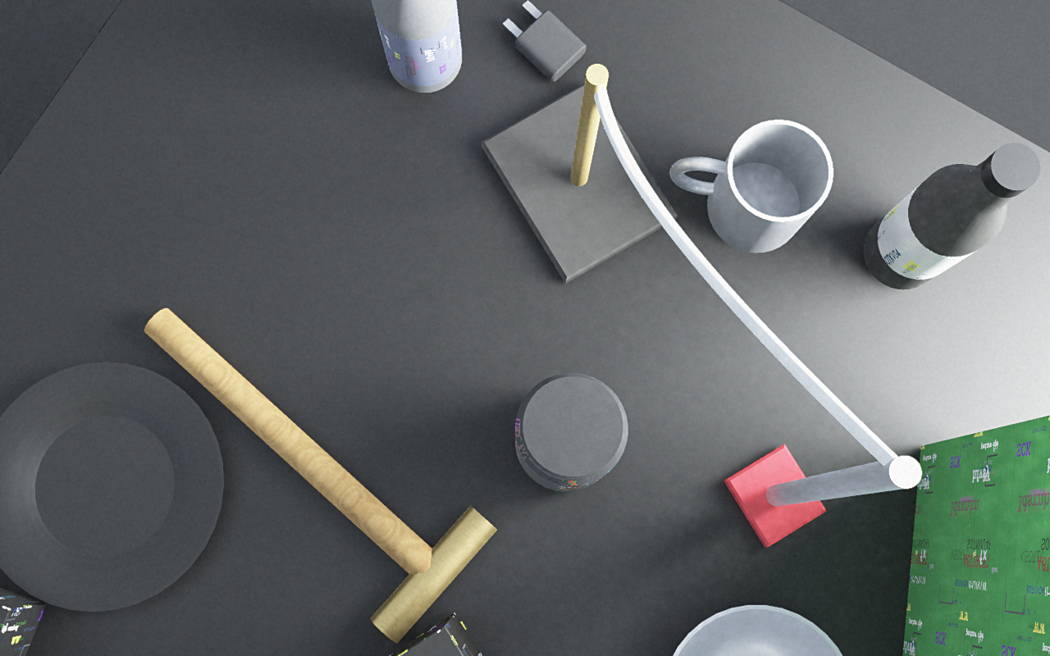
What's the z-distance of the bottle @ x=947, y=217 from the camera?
33.1 in
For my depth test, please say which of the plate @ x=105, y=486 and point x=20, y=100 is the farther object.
point x=20, y=100
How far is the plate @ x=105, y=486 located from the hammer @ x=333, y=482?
6.9 in
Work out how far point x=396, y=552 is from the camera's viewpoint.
36.8 in
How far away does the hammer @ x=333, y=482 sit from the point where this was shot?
37.1 in
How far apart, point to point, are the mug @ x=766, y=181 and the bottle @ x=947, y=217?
7.5 in
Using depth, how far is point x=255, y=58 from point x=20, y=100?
32.2 in
